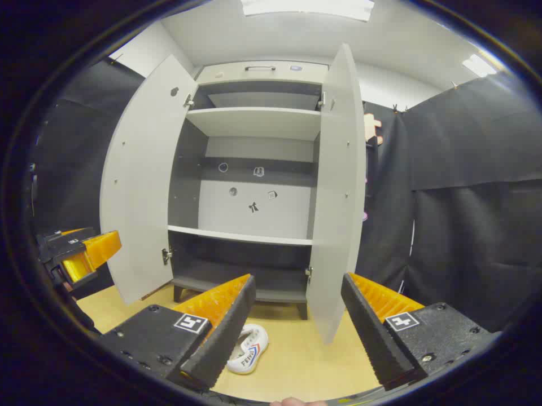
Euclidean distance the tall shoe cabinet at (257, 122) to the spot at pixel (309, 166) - 30.8cm
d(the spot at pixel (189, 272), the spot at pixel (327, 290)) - 50.8cm
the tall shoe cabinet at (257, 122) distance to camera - 61.3cm
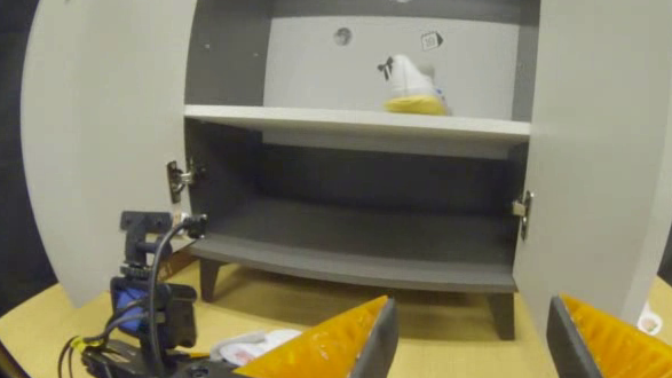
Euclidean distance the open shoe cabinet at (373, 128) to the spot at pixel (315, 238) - 19.6cm
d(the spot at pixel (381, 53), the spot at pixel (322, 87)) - 13.8cm
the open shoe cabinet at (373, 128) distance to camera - 44.7cm
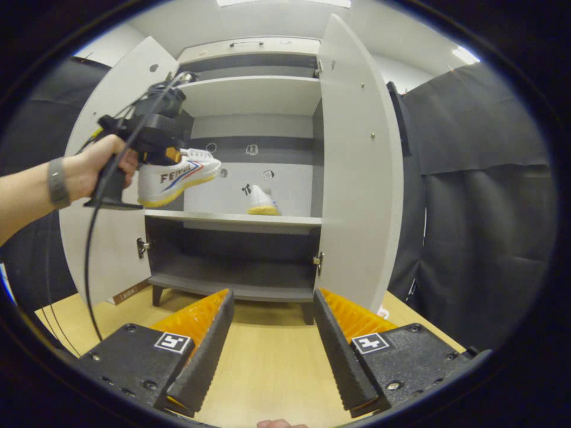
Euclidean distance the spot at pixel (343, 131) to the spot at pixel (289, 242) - 47.7cm
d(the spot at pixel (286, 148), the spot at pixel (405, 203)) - 73.7cm
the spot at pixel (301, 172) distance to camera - 68.1cm
